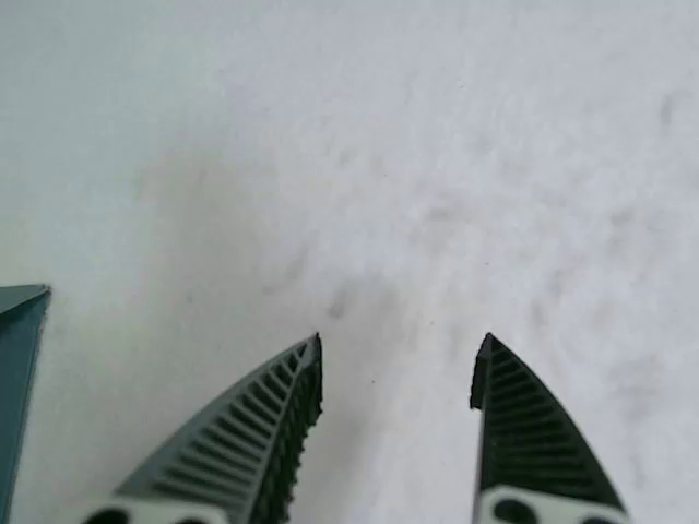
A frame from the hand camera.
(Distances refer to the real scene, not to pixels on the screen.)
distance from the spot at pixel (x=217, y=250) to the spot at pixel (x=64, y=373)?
2.6 inches
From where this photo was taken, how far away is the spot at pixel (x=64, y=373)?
6.7 inches
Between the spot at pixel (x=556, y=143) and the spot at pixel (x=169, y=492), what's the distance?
5.8 inches
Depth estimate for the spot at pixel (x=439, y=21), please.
7.0 inches
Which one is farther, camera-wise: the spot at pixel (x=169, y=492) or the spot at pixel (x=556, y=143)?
The spot at pixel (x=556, y=143)
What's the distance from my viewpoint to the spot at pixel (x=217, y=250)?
6.8 inches
